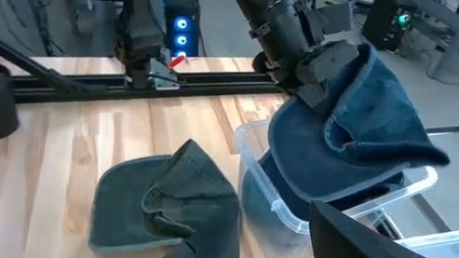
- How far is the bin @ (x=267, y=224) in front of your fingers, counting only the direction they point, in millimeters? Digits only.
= 310
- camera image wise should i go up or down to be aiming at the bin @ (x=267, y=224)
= down
